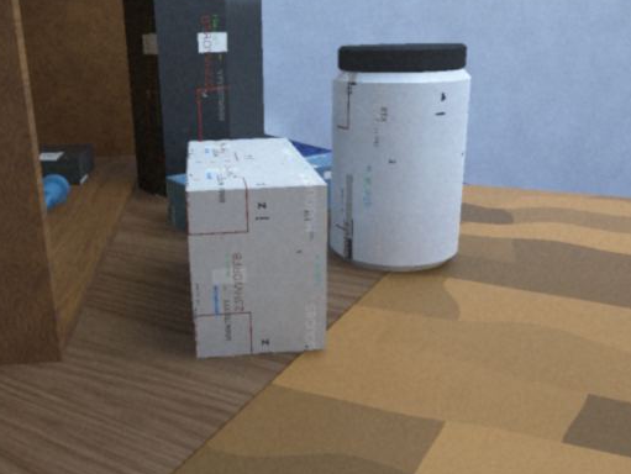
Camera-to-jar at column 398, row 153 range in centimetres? 37.9 cm
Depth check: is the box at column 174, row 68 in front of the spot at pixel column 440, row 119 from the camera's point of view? no
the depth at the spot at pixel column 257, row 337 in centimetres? 29.8 cm
